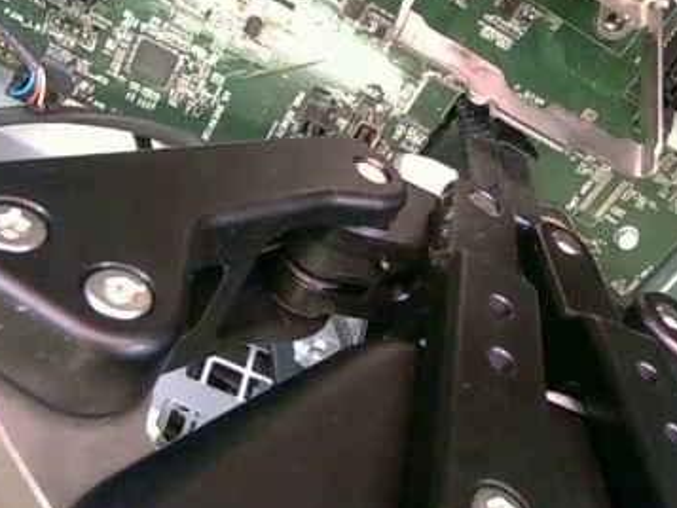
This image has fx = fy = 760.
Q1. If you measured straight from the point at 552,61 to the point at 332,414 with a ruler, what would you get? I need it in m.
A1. About 0.150 m apart.

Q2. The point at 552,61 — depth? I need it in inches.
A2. 7.7 in from the camera.

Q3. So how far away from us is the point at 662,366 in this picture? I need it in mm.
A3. 96 mm or so.

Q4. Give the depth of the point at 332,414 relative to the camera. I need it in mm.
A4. Somewhere near 75 mm.

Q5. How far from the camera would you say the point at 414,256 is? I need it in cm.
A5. Its depth is about 11.6 cm.

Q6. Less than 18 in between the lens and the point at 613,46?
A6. yes

